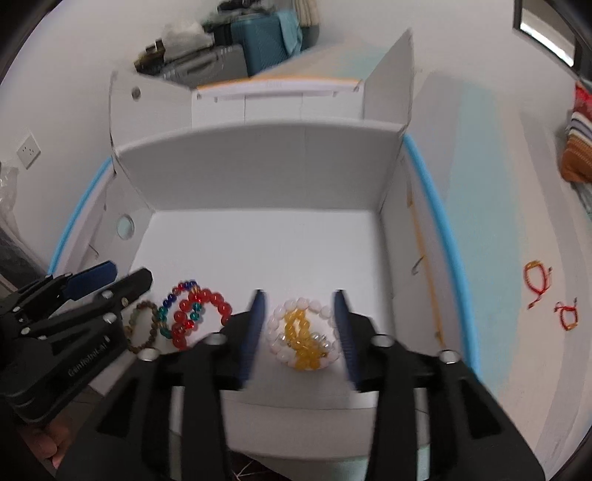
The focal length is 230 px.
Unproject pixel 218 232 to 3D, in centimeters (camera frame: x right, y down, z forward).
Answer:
(-10.3, -1.1, 26.7)

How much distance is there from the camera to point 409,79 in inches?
6.24

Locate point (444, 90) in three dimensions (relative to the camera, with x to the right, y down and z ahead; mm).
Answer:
(518, -548, 575)

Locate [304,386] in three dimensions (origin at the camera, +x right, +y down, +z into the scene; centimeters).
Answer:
(0.2, 12.9, 17.4)

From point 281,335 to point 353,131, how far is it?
197mm

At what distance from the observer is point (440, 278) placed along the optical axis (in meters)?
0.12

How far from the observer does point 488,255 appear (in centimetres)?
23.0

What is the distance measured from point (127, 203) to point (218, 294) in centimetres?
18.2

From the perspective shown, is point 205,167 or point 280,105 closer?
point 205,167

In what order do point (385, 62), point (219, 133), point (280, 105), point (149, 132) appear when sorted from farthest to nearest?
1. point (280, 105)
2. point (149, 132)
3. point (385, 62)
4. point (219, 133)

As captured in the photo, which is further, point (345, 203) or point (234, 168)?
point (345, 203)

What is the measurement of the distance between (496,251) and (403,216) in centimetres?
18.9

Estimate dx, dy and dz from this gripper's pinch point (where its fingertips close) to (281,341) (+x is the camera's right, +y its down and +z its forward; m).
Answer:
(-0.020, 0.055, 0.063)

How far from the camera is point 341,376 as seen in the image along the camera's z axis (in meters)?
0.18

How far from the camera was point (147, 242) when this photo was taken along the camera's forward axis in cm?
26.4

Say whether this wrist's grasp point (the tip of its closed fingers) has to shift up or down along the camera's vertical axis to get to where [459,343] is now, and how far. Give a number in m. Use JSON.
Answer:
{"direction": "down", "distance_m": 0.018}

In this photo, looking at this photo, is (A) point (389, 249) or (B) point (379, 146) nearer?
(B) point (379, 146)

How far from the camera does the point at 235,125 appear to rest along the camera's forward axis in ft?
0.62

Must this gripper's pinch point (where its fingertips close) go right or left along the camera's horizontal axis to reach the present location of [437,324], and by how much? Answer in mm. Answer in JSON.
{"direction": "right", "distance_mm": 84}

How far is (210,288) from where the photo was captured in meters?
0.23

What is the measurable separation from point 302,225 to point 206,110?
1.081 ft

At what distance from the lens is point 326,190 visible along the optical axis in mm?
250

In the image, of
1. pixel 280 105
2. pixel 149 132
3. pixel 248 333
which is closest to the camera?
pixel 248 333

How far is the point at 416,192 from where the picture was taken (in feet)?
0.52

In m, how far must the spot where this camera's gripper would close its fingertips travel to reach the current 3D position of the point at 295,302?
0.08

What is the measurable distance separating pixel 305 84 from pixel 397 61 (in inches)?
8.69

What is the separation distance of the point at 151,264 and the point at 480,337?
1.320 feet
